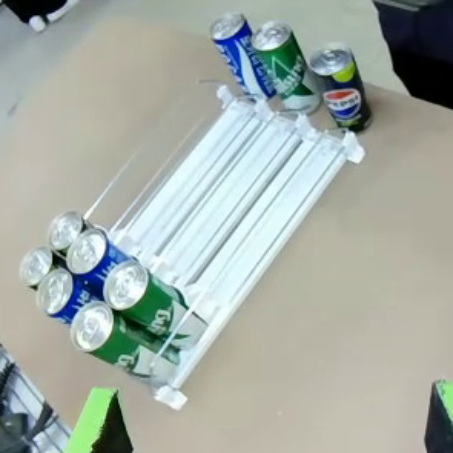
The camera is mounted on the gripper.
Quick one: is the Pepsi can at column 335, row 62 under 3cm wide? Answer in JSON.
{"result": false}

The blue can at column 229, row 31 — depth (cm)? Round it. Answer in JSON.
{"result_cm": 68}

